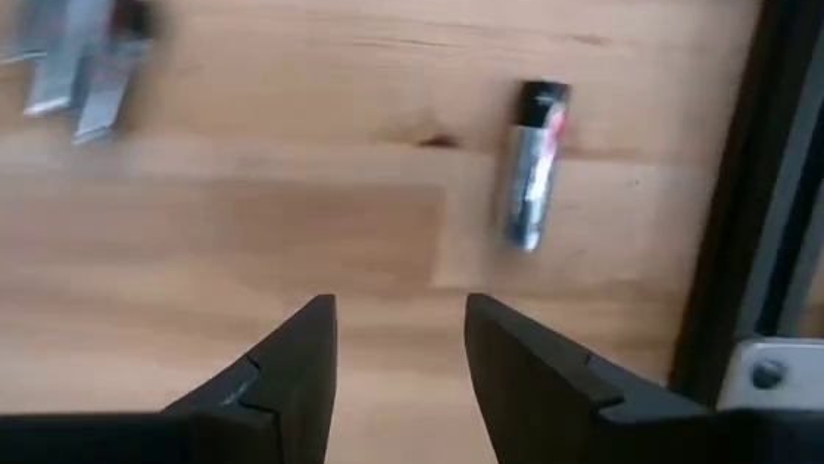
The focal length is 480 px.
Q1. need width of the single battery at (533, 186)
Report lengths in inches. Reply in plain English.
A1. The single battery at (533, 186) has a width of 0.5 in.

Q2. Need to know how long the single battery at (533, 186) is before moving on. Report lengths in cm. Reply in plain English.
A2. The longest visible dimension of the single battery at (533, 186) is 5.2 cm.

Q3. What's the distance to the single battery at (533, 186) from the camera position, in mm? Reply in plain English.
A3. In camera coordinates, the single battery at (533, 186) has a depth of 148 mm.

